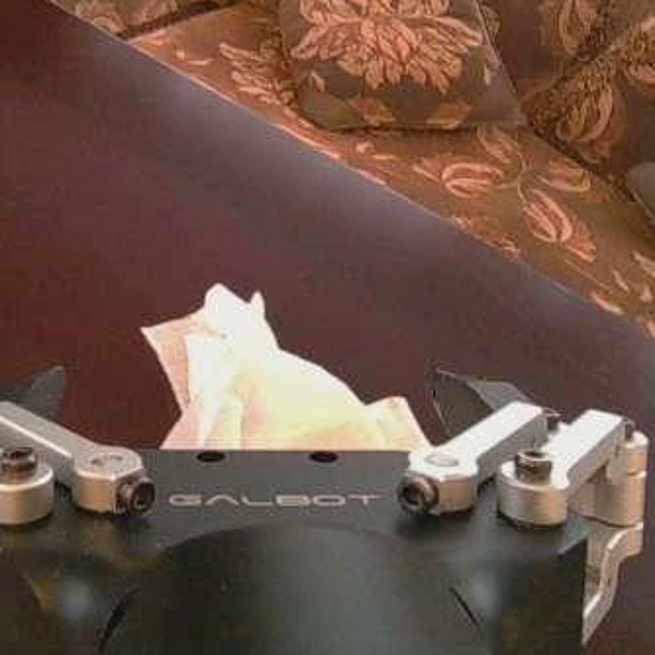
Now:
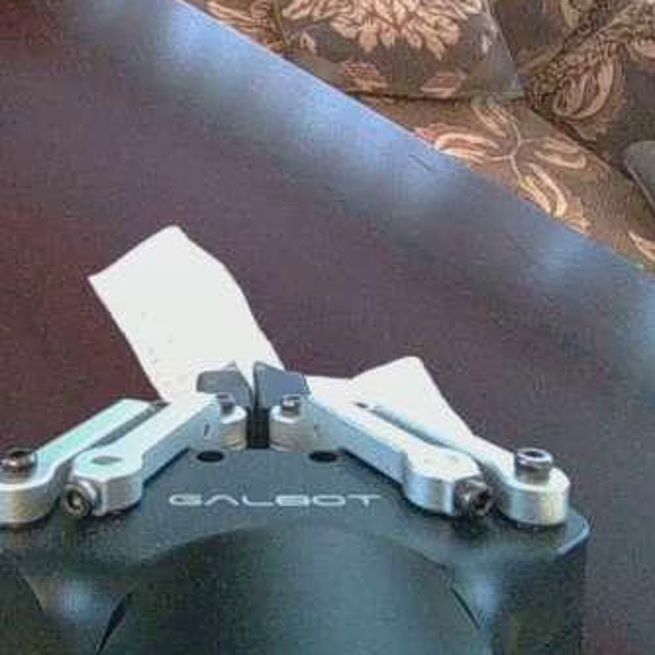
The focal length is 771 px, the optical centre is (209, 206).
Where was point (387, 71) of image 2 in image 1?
[393, 106]
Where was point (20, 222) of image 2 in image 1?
[78, 304]
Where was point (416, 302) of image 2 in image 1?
[415, 358]
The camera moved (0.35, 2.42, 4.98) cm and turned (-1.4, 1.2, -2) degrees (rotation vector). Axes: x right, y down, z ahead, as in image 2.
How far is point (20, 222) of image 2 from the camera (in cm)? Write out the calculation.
Match in image 1: (78, 304)
Lens distortion: small
Corrected for the turn = (78, 304) rotated by (1.4, -1.2, 2) degrees = (59, 280)
Shift in y = 280 − 222 = 58 px
Pixels from centre = 280 − 206 = 74 px
Depth = (focal length × move down − pixels from centre × move ahead) / shift = (771 × 2.42 − 74 × 4.98) / 58 = (1865.82 − 368.52) / 58 = 1497.3 / 58 = 25.8 cm
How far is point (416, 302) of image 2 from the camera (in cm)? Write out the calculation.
Match in image 1: (415, 358)
Lens distortion: small
Corrected for the turn = (415, 358) rotated by (1.4, -1.2, 2) degrees = (392, 345)
Shift in y = 345 − 302 = 43 px
Pixels from centre = 345 − 206 = 139 px
Depth = (focal length × move down − pixels from centre × move ahead) / shift = (771 × 2.42 − 139 × 4.98) / 43 = (1865.82 − 692.22) / 43 = 1173.6 / 43 = 27.3 cm
